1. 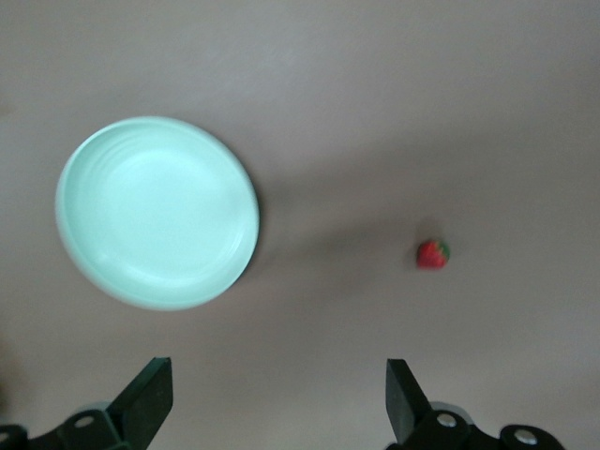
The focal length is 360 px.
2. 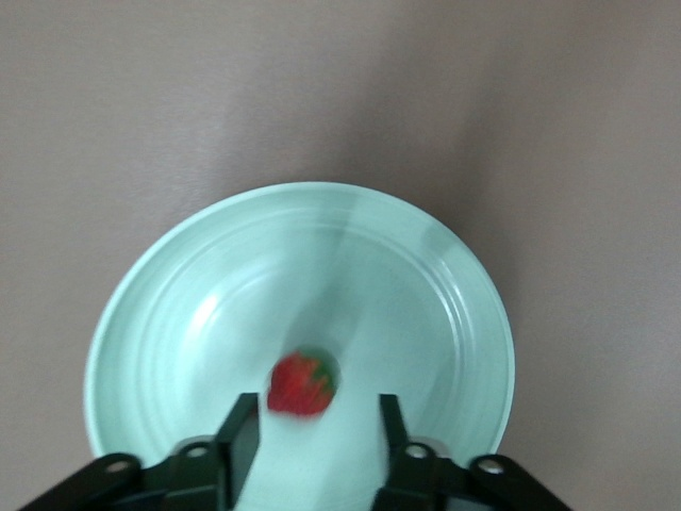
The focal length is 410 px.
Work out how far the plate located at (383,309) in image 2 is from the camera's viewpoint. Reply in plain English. The plate located at (383,309) in image 2 sits about 208 mm away.
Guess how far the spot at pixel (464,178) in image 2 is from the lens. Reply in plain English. 210 mm from the camera.
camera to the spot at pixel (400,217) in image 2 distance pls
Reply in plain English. I'd say 188 mm.
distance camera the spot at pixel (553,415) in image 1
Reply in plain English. Roughly 482 mm from the viewpoint.
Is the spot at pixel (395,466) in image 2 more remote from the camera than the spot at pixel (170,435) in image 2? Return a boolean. false
